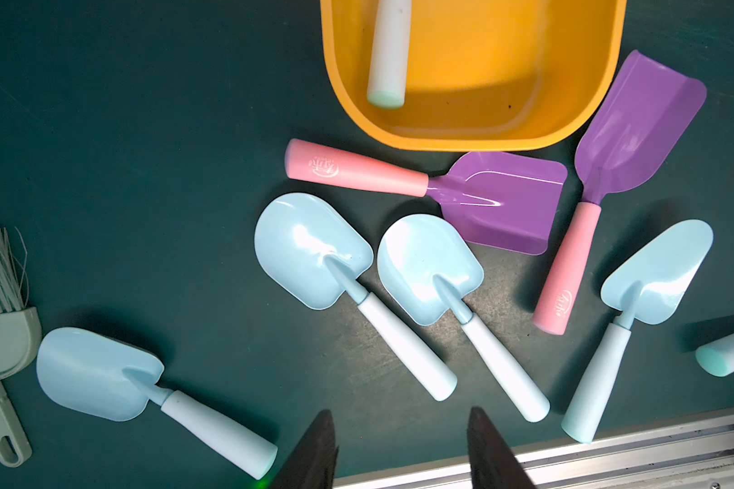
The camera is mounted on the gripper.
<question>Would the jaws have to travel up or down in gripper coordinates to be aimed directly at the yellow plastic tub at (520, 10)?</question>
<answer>Up</answer>
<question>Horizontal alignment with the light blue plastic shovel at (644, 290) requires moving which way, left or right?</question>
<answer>Right</answer>
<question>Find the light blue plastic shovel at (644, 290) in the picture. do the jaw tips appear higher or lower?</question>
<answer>Lower</answer>
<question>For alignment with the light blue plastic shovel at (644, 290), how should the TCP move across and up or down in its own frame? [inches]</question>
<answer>8.4 inches right, then 3.0 inches down</answer>
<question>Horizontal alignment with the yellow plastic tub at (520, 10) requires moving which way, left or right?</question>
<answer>Right</answer>
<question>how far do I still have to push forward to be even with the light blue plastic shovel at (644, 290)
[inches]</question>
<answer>6.1 inches</answer>
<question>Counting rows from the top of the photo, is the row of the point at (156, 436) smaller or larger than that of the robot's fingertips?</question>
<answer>Larger</answer>
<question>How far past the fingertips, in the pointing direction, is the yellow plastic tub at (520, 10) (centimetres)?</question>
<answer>20.3 centimetres</answer>
